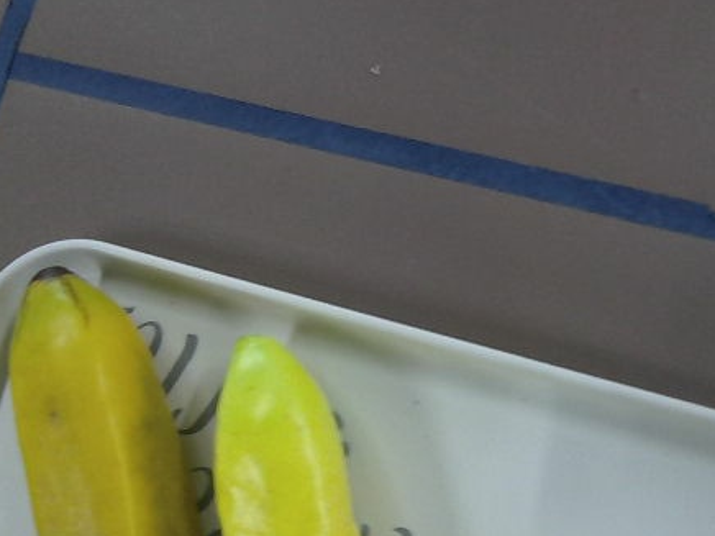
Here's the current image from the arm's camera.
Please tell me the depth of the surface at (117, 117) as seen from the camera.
9.9 in

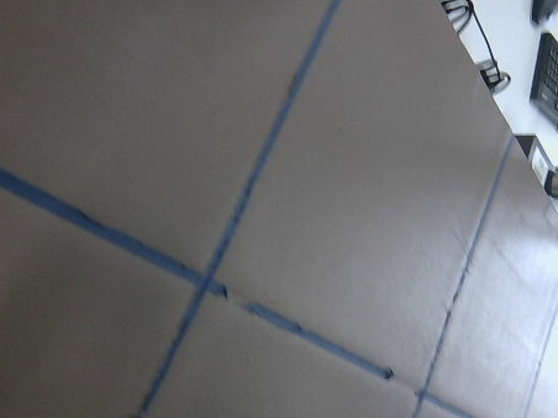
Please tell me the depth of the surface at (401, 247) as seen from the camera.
24.6 in

